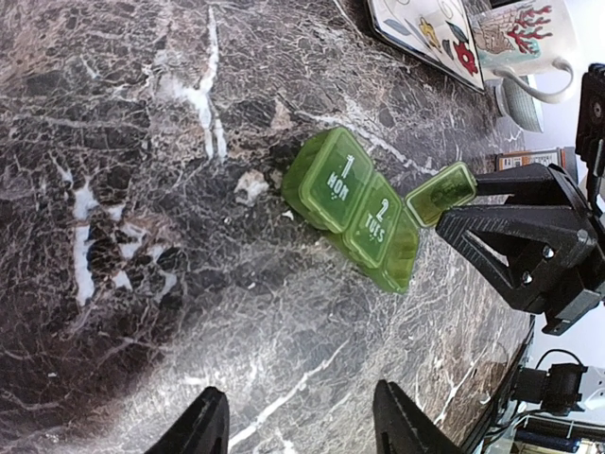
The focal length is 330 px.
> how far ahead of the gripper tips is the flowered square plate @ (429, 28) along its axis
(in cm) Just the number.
21.8
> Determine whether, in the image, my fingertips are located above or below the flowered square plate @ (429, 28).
below
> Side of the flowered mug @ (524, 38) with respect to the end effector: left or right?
right
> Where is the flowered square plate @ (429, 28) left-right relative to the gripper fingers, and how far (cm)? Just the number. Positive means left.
-11.4
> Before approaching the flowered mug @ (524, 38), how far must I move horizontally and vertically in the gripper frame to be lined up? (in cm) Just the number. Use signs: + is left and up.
[-23.7, 17.1]
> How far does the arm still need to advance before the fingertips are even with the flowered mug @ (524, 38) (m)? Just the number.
0.238
